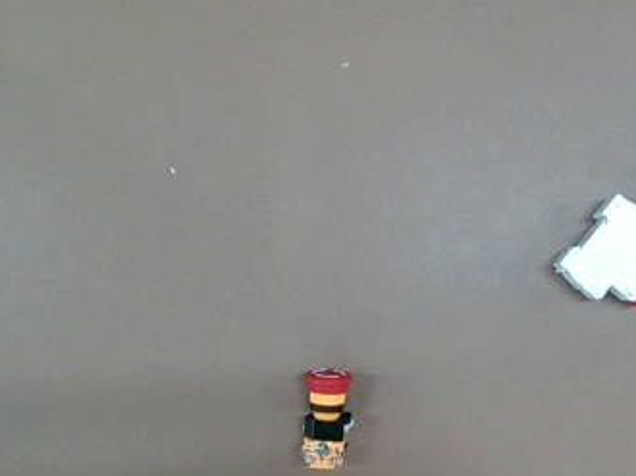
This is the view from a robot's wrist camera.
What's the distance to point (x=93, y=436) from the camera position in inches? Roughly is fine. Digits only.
25
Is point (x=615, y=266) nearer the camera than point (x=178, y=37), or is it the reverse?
point (x=615, y=266)
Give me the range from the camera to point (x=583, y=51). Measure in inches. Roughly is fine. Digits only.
24
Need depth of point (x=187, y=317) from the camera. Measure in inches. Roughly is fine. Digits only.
25
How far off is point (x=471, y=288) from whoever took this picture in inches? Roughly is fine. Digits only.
24
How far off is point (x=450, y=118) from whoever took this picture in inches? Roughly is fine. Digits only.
24
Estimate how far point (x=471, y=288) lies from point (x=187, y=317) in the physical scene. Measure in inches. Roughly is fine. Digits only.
9
